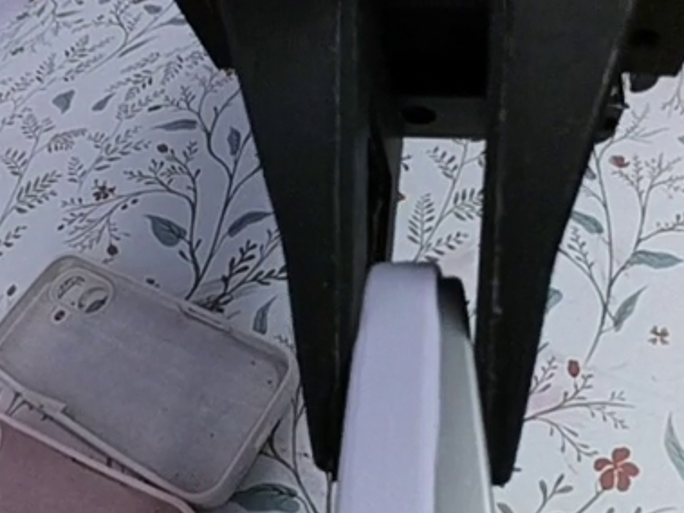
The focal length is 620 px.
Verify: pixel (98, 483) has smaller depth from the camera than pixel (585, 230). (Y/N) Y.
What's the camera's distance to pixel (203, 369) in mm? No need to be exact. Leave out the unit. 257
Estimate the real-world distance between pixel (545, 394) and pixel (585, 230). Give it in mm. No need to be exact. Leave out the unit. 99
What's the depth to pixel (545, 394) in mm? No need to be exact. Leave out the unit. 233
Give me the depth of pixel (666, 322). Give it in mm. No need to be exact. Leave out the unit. 248
